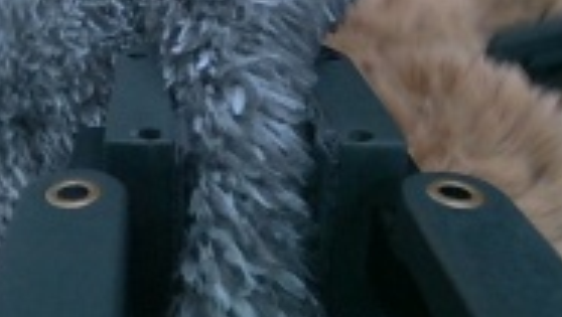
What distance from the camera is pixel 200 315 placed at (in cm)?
8.4

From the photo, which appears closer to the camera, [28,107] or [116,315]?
[116,315]

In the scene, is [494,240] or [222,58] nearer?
[494,240]

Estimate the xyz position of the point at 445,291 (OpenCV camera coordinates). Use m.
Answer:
(0.015, 0.012, 0.066)

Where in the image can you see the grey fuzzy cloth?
(228,1)

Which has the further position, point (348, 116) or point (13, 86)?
point (13, 86)

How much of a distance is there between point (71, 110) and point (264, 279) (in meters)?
0.065

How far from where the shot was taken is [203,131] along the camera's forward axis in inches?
3.55

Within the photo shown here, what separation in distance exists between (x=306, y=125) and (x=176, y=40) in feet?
0.078

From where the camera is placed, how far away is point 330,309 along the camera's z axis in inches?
3.54

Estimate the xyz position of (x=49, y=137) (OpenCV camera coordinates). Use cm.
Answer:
(-4.8, -0.4, 13.0)

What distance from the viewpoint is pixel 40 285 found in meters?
0.060

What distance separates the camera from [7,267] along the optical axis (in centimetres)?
6.2

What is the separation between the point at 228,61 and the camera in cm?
9.3

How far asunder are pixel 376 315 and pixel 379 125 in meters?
0.025

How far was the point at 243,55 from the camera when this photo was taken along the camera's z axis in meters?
0.093

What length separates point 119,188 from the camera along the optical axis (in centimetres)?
7.6

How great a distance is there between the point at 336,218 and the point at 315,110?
0.016 meters
